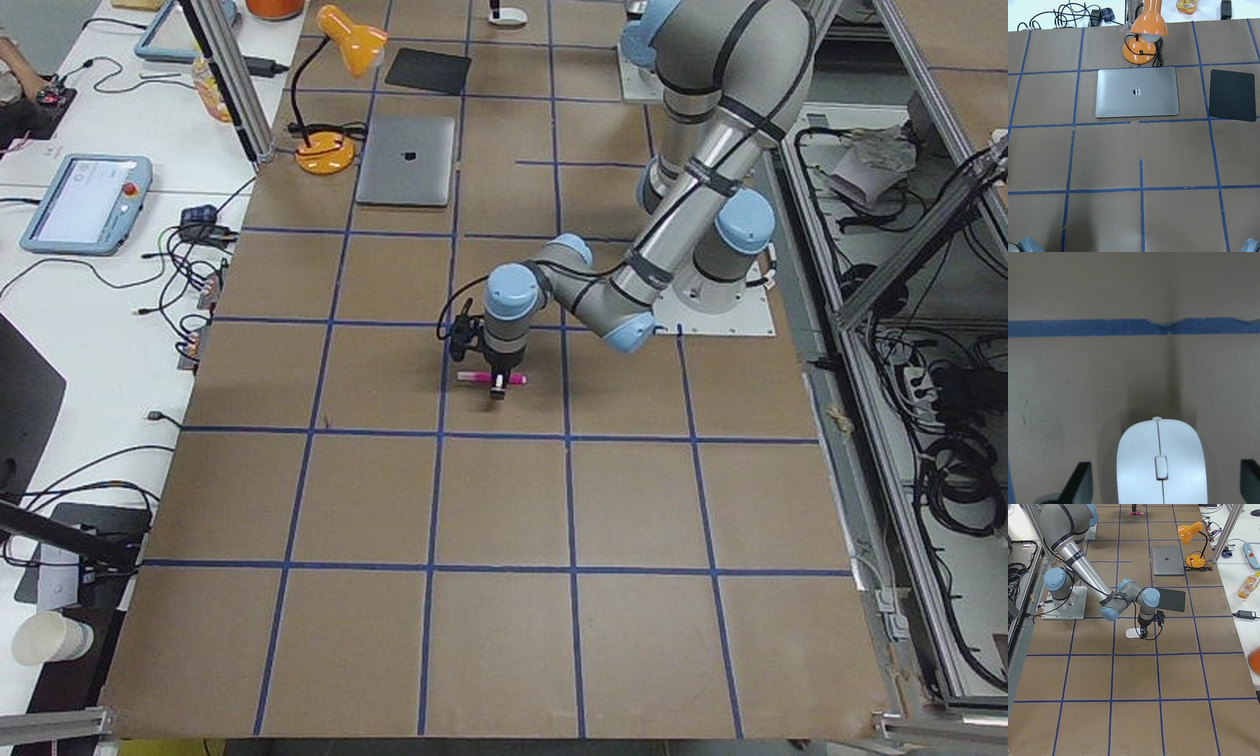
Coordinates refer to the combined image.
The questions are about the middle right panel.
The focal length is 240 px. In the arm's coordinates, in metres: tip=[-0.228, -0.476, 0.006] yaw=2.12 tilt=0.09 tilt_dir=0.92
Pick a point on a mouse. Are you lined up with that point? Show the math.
Mouse: at (1160, 461)
Spot straight below the gripper: (1164, 465)
Gap right in the image ≈ -0.003 m
Gap up in the image ≈ 0.008 m
Image right, in the arm's axes = (cos(yaw), sin(yaw)) = (cos(2.12), sin(2.12)) = (-0.522, 0.853)
Image up, in the arm's axes = (-sin(yaw), cos(yaw)) = (-0.853, -0.522)
Move = gap right × image right + gap up × image up = -0.003 × (-0.522, 0.853) + 0.008 × (-0.853, -0.522) = (-0.005, -0.007) m
Target = tip + move = (-0.228, -0.476) + (-0.005, -0.007) = (-0.233, -0.483) m
Length of the move = √((-0.005)² + (-0.007)²) = 0.009 m
Lined up (within 0.02 m)? 0.009 < 0.02, so yes
